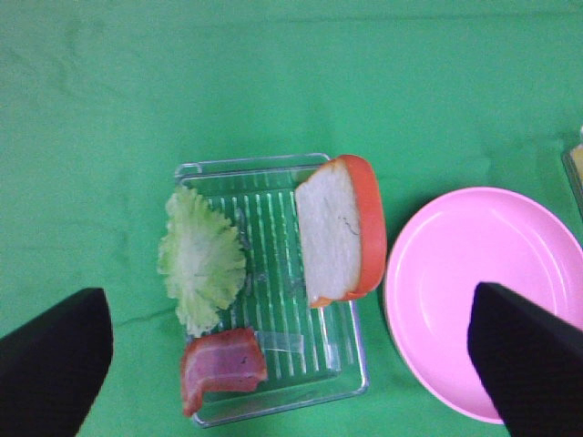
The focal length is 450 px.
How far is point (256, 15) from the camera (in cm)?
46.6
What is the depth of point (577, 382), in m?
0.08
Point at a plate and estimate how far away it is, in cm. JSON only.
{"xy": [476, 234], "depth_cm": 43.8}
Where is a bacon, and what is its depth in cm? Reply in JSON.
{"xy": [223, 361], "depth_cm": 36.7}
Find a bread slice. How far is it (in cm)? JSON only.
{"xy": [339, 202], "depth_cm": 31.1}
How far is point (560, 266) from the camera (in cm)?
43.9
